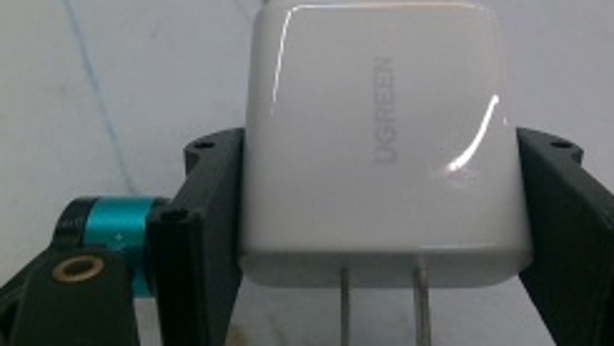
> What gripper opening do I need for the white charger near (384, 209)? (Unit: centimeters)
4.8 centimeters
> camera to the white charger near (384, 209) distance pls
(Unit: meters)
0.089 meters
